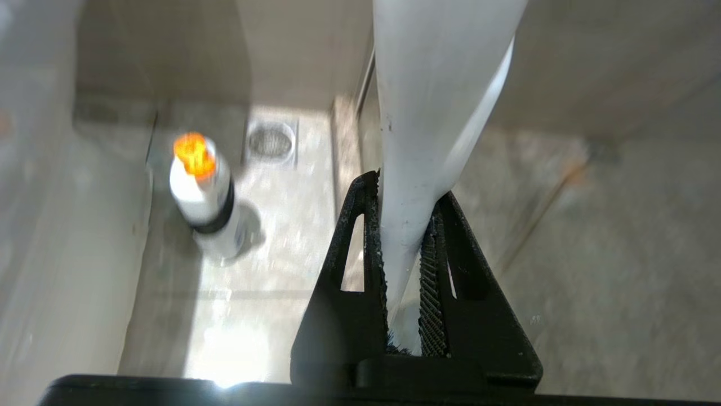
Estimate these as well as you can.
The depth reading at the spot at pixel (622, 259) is 74.0 cm.
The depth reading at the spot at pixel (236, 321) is 54.9 cm.
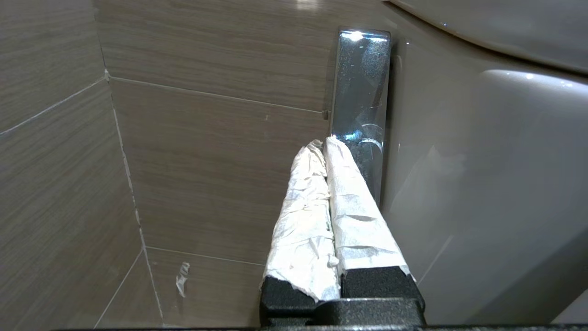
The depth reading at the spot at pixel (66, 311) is 38.6 cm.
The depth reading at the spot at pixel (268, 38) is 36.0 cm.
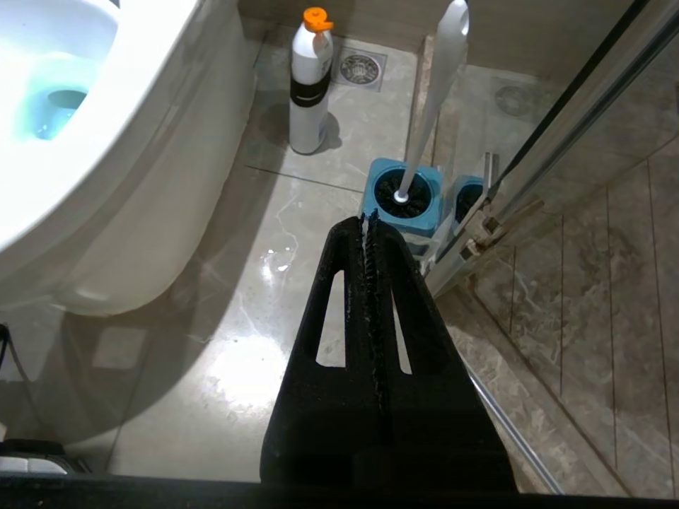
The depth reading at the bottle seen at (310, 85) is 67.7 cm.
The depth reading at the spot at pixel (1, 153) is 51.6 cm.
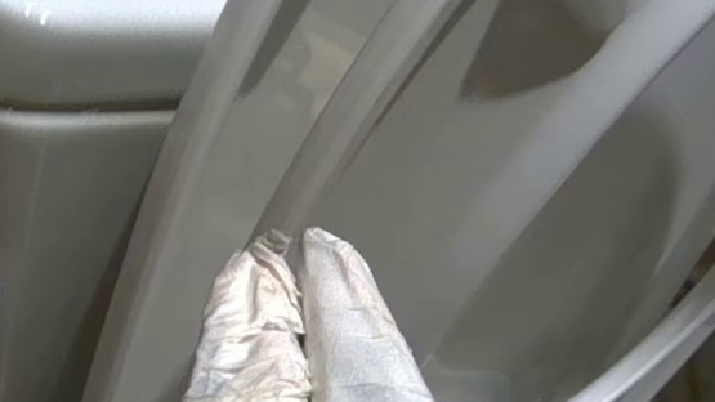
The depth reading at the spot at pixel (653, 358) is 41.1 cm.
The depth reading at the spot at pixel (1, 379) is 30.8 cm.
